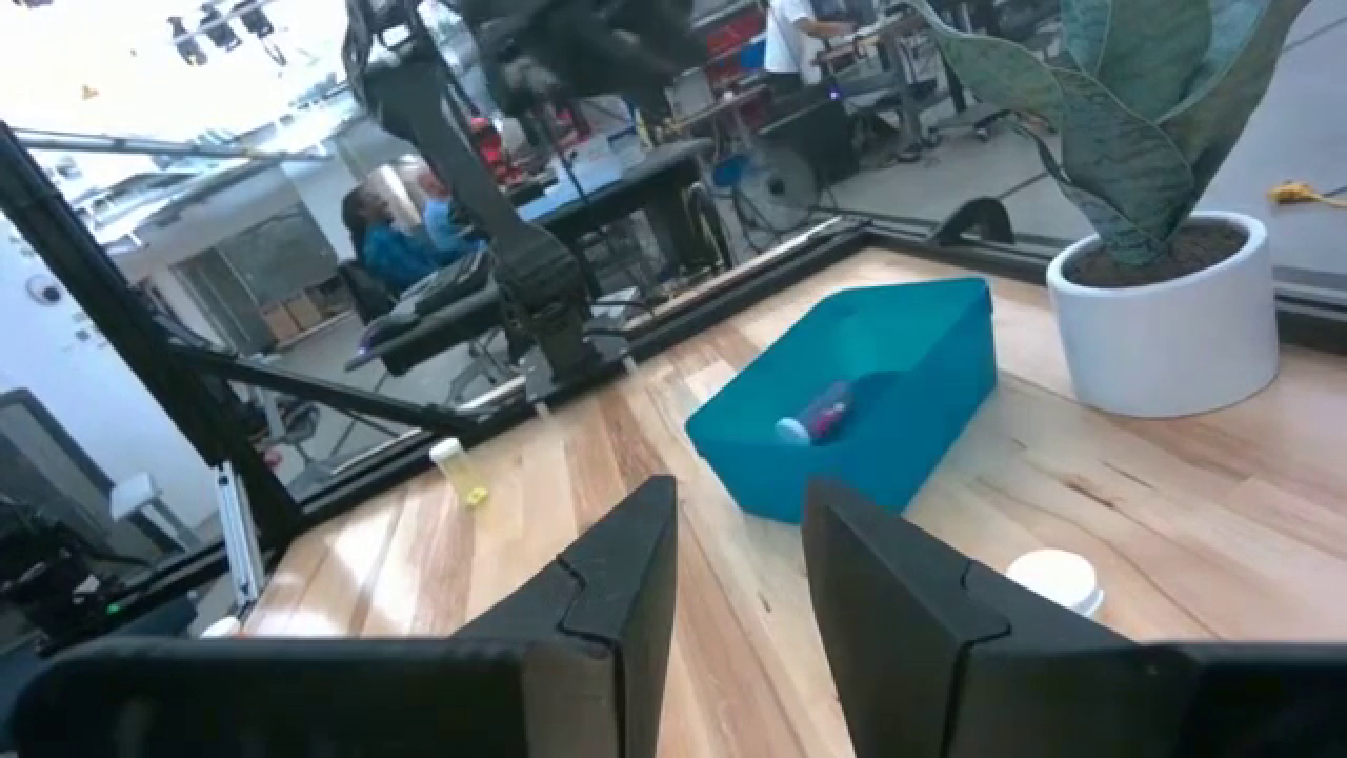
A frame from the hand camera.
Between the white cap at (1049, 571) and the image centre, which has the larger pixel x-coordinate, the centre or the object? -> The object
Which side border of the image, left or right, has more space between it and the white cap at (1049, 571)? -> Left
